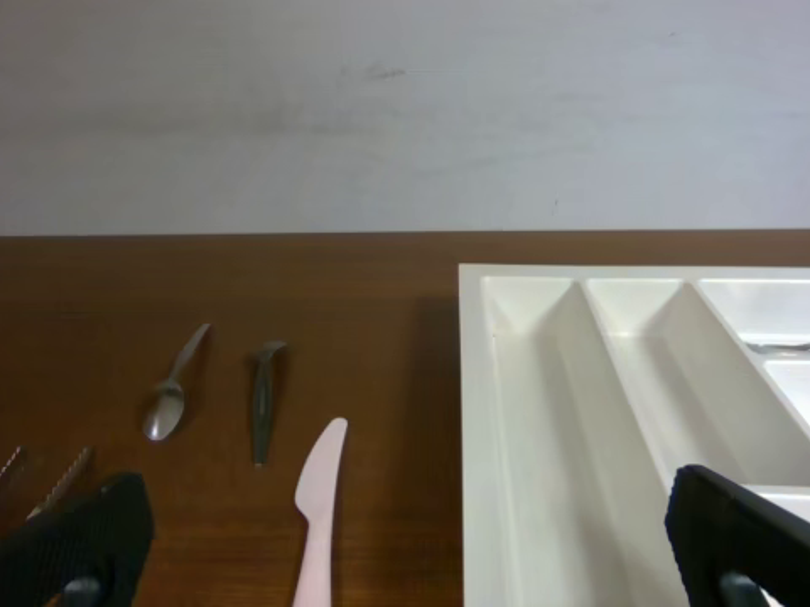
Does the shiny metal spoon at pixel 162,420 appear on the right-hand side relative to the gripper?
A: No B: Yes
A
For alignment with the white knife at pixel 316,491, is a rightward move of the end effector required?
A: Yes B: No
B
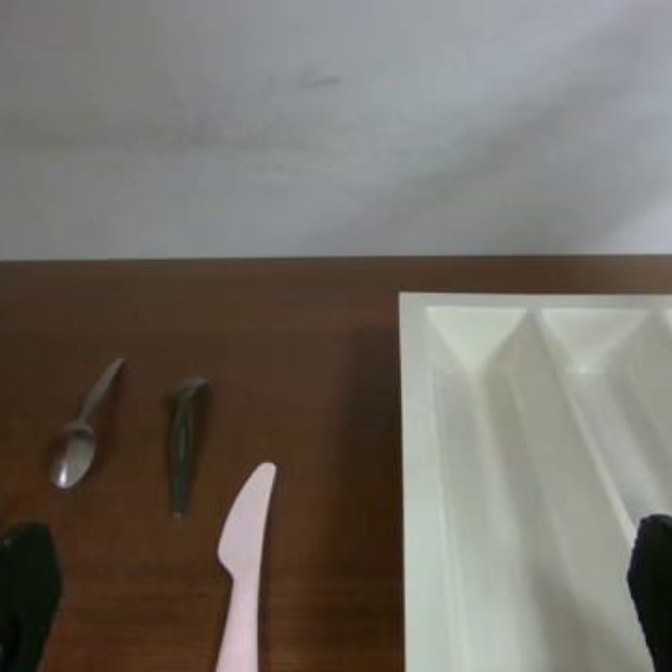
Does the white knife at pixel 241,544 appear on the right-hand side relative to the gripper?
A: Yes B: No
B
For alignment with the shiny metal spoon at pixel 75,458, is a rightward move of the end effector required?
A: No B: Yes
A
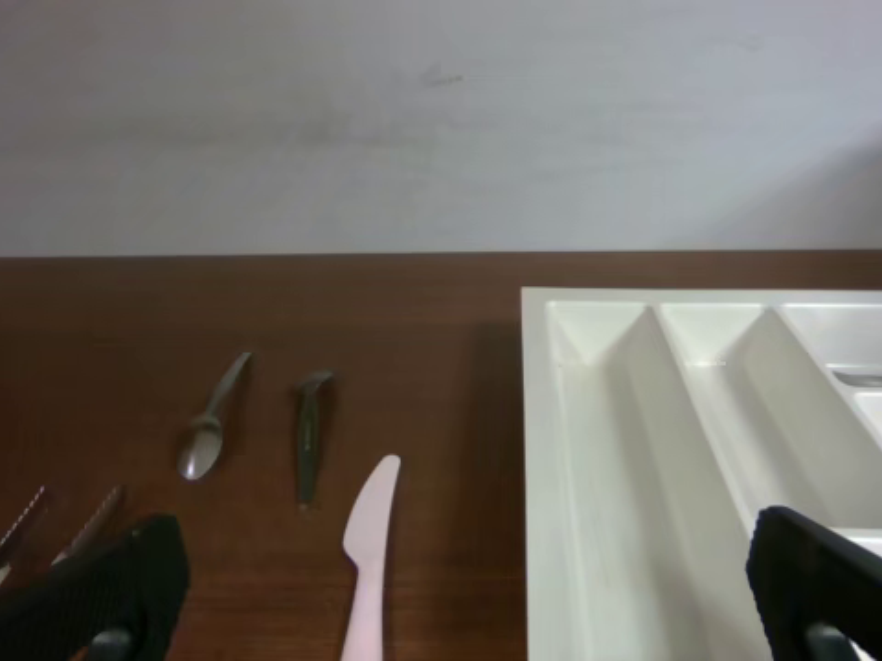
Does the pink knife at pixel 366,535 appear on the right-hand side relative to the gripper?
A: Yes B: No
B
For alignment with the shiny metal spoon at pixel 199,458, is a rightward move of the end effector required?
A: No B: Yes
A
